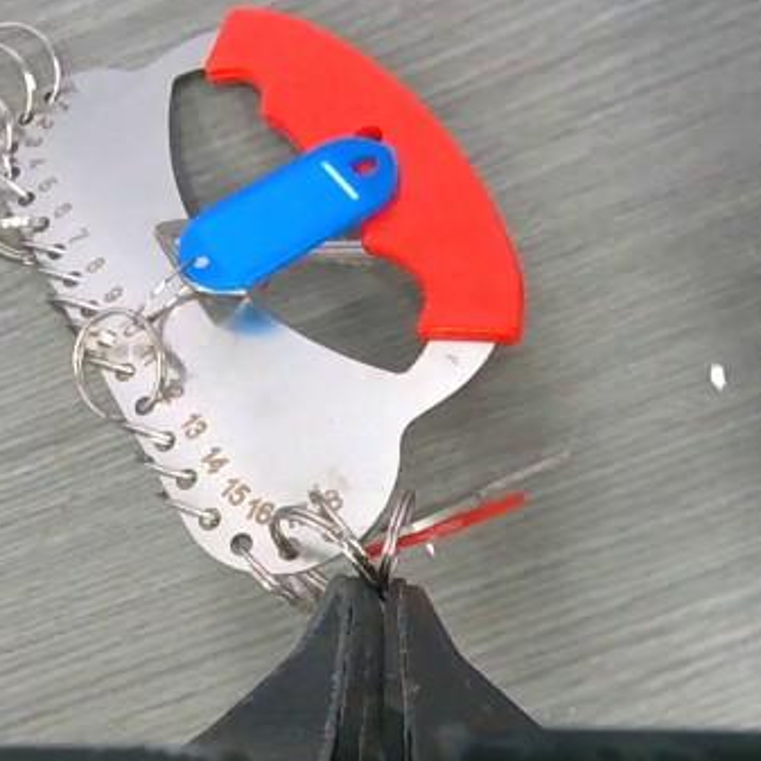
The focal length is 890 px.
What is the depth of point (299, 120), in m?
0.198
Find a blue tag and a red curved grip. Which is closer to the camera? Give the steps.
Blue tag: at (315, 197), depth ≈ 17.5 cm
Red curved grip: at (324, 89), depth ≈ 19.6 cm
Comparison: 17.5 < 19.6
Answer: blue tag
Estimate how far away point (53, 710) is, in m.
0.225
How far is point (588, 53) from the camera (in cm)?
21.1
